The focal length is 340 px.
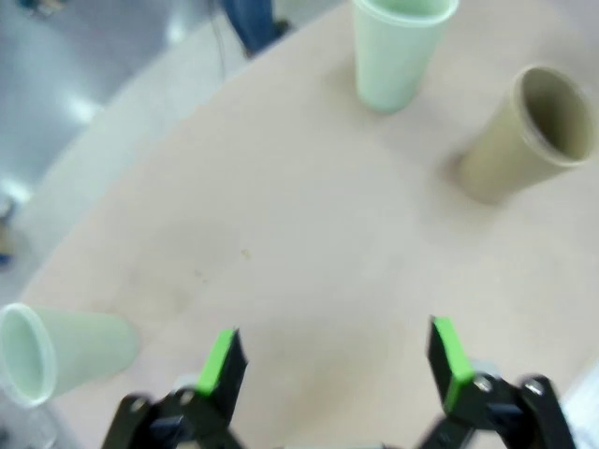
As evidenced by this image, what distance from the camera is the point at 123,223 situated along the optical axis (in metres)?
0.378

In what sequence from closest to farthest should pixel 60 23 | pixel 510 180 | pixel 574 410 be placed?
pixel 510 180
pixel 574 410
pixel 60 23

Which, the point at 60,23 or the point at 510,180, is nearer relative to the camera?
the point at 510,180

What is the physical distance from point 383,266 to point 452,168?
0.463 ft

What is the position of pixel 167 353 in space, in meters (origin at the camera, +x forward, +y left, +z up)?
(0.354, 0.160, -0.128)

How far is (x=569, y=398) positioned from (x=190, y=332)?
48.5 cm

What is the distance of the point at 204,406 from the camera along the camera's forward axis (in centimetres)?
9.0

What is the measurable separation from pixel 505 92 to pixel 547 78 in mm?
187

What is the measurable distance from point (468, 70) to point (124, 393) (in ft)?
1.993

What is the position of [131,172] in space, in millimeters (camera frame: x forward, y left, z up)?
(387, 223, 88)

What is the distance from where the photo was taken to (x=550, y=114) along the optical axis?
232 millimetres

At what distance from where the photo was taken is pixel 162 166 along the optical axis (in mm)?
385

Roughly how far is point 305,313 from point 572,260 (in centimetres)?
34.2

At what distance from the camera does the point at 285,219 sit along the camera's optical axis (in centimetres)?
36.6

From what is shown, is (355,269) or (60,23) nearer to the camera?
(355,269)

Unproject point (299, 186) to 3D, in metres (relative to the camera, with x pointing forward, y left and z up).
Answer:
(0.369, 0.007, 0.061)

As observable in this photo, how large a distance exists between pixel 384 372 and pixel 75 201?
1.605m

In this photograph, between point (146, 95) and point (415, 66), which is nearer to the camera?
point (415, 66)

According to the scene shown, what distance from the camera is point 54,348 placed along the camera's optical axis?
0.209 m

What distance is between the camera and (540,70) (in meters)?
0.205

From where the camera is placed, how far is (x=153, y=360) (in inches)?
13.91

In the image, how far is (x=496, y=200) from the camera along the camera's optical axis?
1.100 ft

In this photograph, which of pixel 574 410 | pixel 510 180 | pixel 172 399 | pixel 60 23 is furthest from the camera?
pixel 60 23
